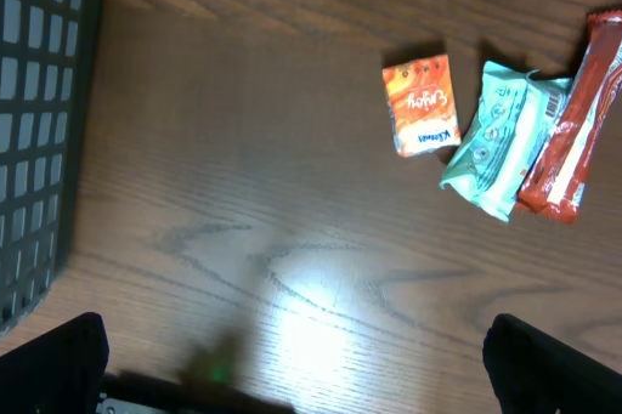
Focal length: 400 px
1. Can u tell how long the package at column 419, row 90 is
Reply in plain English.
0.073 metres, roughly.
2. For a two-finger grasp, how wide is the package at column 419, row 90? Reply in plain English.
The package at column 419, row 90: about 0.050 metres.
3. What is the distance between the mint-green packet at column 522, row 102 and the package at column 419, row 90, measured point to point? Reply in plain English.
About 0.078 metres, straight-line.
